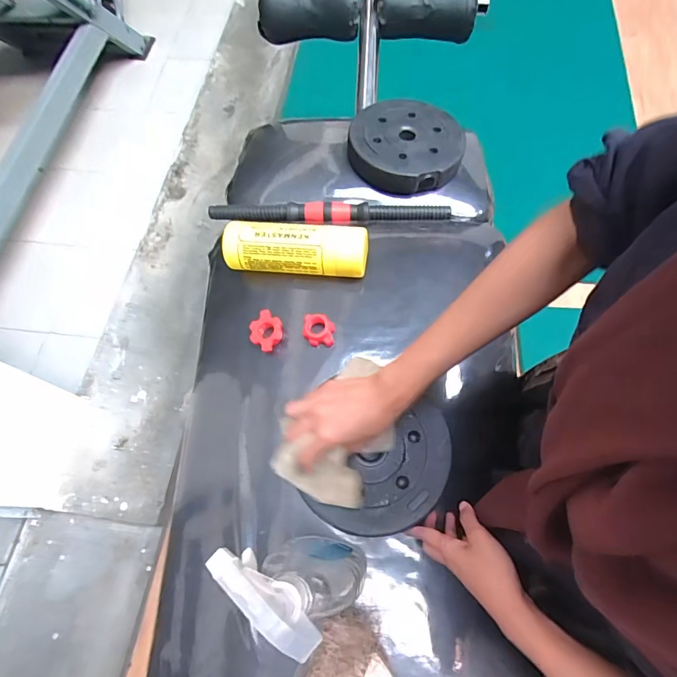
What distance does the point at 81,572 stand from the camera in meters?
1.050

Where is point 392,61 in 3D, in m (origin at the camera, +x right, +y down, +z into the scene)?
(0.133, -0.677, 1.055)

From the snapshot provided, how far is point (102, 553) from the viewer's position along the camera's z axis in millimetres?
1057

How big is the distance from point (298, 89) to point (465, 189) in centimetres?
67.6

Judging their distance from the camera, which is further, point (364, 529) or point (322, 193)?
point (322, 193)

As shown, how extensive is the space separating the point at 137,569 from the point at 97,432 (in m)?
0.350

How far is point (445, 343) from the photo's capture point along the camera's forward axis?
0.380m

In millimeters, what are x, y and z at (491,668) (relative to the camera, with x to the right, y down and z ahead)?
(166, 358, 467)

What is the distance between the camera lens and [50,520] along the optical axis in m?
1.069

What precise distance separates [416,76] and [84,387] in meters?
1.220

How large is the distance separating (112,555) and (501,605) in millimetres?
1031

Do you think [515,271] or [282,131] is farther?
[282,131]

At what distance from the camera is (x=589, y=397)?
0.680ft

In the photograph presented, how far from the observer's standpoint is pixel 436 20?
951mm

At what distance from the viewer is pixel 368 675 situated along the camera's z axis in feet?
1.374

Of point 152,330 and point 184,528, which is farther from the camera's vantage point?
point 152,330

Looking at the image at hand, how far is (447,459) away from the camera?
1.591 ft

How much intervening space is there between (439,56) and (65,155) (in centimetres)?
145.4

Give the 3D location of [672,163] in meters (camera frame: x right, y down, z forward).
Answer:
(0.190, -0.099, 0.245)

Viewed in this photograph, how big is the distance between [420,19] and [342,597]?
1.087m

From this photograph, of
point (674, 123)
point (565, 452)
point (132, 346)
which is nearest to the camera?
point (565, 452)

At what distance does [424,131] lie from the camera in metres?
0.686

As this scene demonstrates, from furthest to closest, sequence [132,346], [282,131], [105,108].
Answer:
[105,108], [132,346], [282,131]
